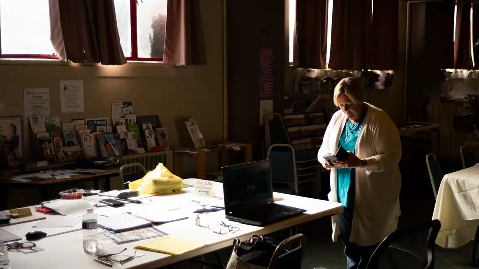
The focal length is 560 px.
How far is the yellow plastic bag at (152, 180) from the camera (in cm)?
390.8
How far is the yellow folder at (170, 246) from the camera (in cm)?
273.8
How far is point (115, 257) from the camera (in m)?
2.547
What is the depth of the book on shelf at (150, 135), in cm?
583.6
